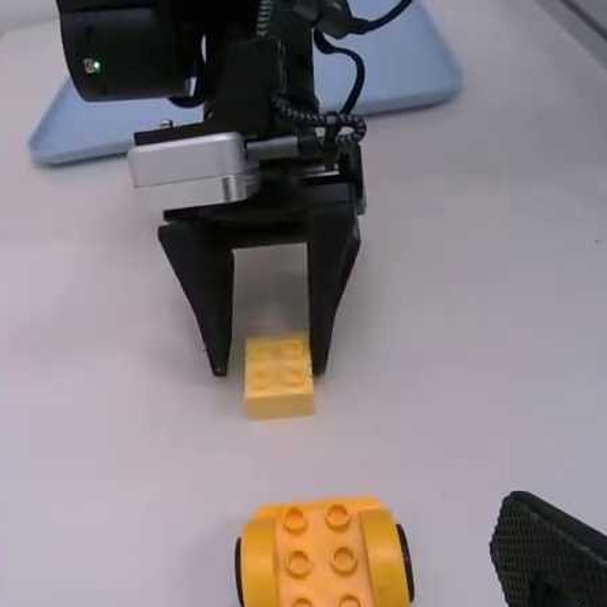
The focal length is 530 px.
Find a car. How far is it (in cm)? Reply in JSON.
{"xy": [322, 573], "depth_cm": 18.8}
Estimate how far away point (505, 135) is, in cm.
38.1
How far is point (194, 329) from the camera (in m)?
0.309
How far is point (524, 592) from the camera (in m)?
0.085
